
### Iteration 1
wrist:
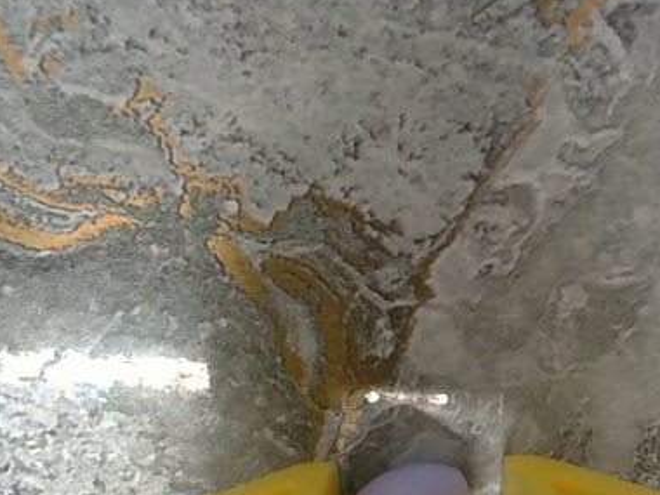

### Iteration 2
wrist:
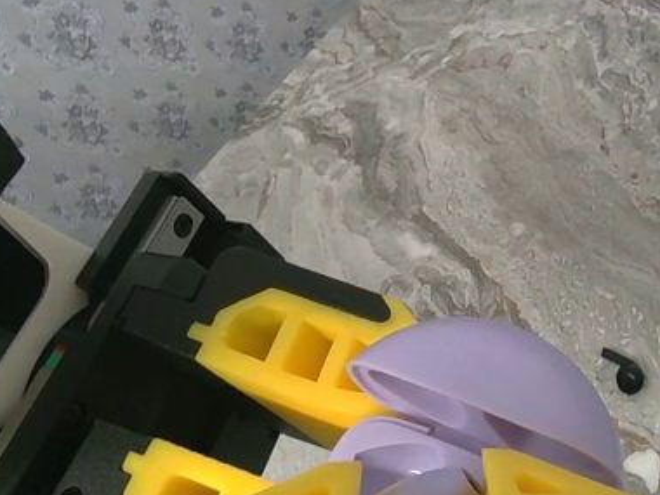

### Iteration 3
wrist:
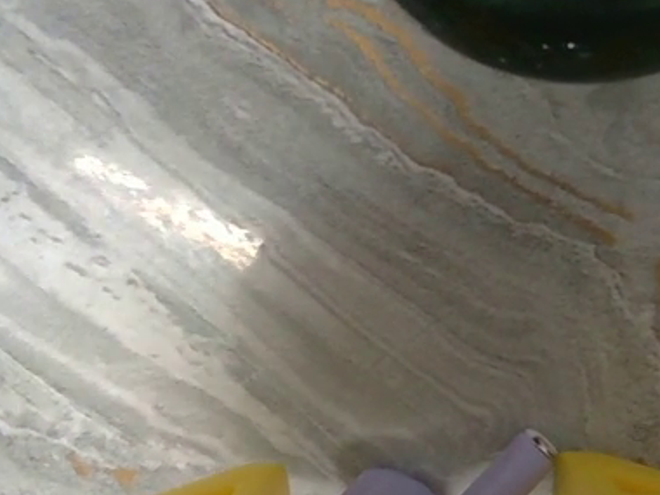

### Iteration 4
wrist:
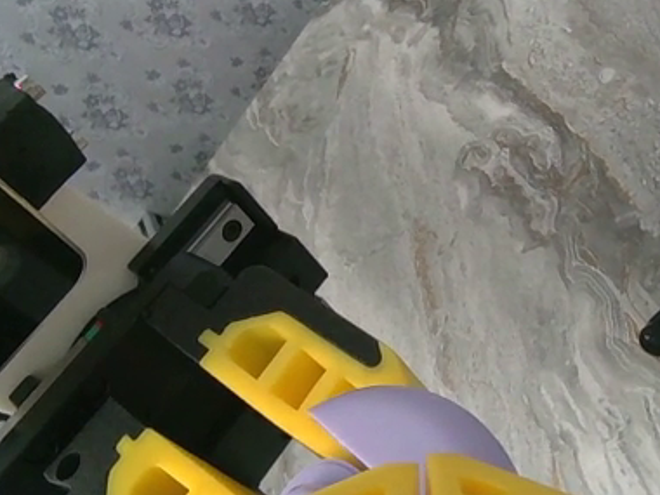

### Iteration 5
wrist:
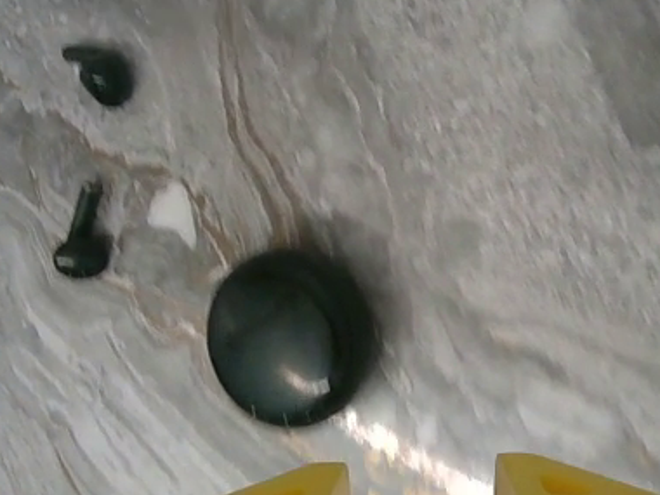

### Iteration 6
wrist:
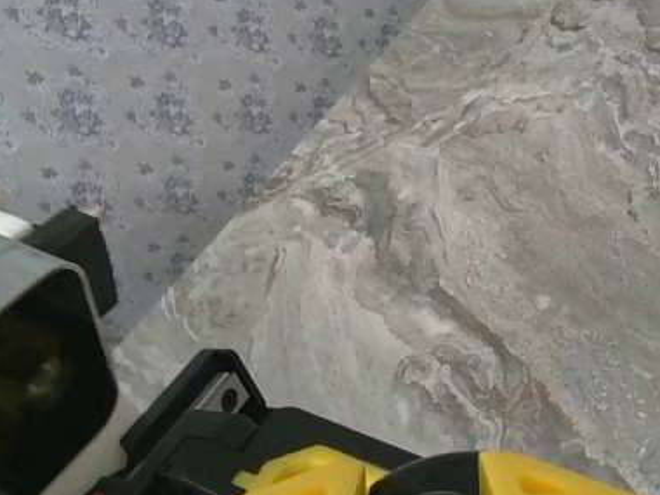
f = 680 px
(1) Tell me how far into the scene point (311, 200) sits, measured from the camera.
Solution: Approx. 64.1 centimeters.
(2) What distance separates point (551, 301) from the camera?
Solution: Approx. 42.3 centimeters.
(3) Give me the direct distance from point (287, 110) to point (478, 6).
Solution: Approx. 23.4 centimeters.
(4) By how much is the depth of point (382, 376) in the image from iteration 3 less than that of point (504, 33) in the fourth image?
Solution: 36.8 centimeters.
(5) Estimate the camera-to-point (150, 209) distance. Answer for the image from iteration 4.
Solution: Approx. 78.8 centimeters.
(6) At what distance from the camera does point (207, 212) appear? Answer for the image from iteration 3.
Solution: Approx. 9.1 centimeters.
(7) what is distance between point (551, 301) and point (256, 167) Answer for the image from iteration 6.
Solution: Approx. 42.3 centimeters.
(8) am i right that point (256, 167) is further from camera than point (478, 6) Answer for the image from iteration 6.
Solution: Yes.
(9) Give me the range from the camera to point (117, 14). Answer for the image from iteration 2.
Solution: Approx. 67.1 centimeters.
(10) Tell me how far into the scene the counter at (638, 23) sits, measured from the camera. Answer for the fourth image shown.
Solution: Approx. 37.9 centimeters.
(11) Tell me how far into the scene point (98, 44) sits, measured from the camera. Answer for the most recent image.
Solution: Approx. 63.7 centimeters.
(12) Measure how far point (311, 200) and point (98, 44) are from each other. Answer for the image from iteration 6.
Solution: Approx. 23.8 centimeters.
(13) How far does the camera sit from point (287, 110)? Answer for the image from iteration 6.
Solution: Approx. 75.4 centimeters.
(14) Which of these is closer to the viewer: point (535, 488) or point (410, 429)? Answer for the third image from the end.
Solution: Point (535, 488).
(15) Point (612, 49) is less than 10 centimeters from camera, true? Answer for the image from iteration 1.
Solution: Yes.
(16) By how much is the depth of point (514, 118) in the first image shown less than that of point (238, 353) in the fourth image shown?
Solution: 7.7 centimeters.
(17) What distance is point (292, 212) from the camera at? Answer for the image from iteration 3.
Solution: Approx. 8.8 centimeters.
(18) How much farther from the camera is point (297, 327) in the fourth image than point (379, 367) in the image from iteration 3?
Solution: 5.5 centimeters.
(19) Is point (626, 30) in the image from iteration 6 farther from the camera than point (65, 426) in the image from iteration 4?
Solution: Yes.
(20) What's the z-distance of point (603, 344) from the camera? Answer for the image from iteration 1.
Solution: Approx. 8.1 centimeters.
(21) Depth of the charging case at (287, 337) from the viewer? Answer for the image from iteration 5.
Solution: Approx. 17.5 centimeters.
